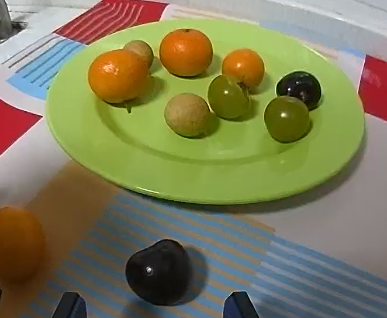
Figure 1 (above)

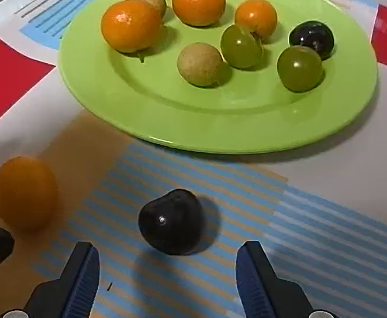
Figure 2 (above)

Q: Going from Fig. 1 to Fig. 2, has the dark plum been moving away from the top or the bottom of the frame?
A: The bottom
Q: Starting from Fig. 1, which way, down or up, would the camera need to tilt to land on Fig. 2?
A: Down
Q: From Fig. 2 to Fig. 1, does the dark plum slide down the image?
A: Yes
